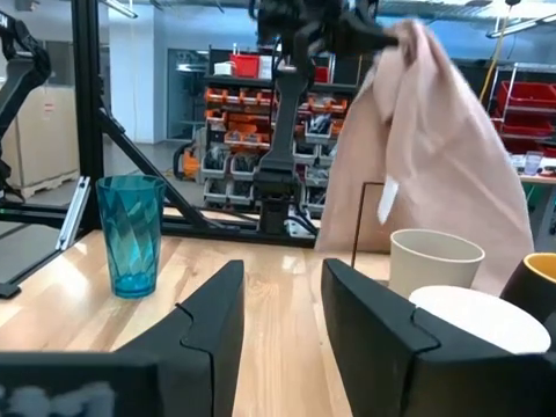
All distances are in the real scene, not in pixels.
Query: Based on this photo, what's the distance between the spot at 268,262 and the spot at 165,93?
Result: Approximately 4925 millimetres.
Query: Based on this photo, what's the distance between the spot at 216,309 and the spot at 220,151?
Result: Approximately 2349 millimetres.
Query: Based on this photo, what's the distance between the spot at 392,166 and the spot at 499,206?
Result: Approximately 136 millimetres.
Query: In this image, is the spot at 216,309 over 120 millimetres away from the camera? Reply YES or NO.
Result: NO
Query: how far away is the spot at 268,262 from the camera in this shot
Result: Its depth is about 648 millimetres.
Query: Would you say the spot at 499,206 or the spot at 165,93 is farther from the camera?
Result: The farther one is the spot at 165,93.
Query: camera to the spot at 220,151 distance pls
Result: Close to 2362 millimetres.
